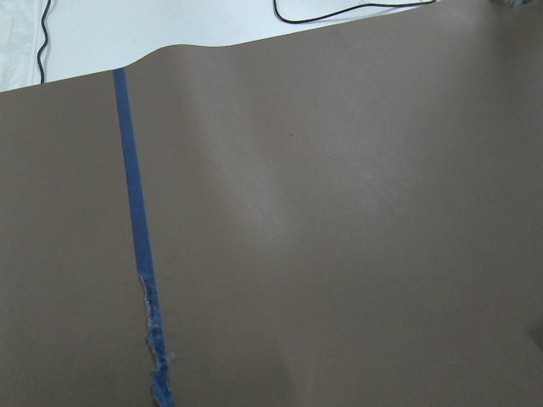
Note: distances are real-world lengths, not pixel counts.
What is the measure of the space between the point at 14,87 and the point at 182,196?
0.365m

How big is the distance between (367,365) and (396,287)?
0.051 meters

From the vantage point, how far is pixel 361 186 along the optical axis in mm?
281

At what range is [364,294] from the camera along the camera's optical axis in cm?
24.0

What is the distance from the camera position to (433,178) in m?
0.284

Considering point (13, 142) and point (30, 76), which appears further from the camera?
point (30, 76)

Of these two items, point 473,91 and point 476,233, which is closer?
point 476,233

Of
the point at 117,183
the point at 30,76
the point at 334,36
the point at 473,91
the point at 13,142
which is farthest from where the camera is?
the point at 30,76

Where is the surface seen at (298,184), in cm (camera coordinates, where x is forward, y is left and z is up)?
(28.3, -1.9, 1.5)

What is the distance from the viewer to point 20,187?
284 mm

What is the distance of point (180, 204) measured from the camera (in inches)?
10.83

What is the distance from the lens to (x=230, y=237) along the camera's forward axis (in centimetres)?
26.1

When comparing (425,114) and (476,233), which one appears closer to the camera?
(476,233)

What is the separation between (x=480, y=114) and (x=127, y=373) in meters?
0.312

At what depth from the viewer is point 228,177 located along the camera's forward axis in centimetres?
28.7

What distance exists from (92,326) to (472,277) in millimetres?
232

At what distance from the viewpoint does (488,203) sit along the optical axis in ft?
0.892

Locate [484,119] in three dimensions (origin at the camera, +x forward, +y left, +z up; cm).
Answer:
(31.2, -16.8, 6.8)

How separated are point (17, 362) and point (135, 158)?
0.496 feet

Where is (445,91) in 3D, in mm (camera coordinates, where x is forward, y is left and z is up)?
(329, -145, 96)

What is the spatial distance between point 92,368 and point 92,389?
1.1cm

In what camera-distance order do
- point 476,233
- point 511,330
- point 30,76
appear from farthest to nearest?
point 30,76, point 476,233, point 511,330

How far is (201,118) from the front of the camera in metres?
0.317
